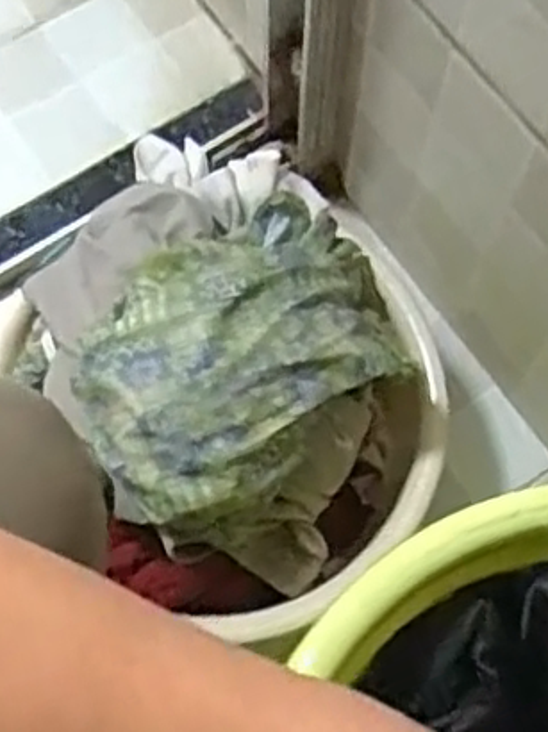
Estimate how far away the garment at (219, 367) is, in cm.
65.2
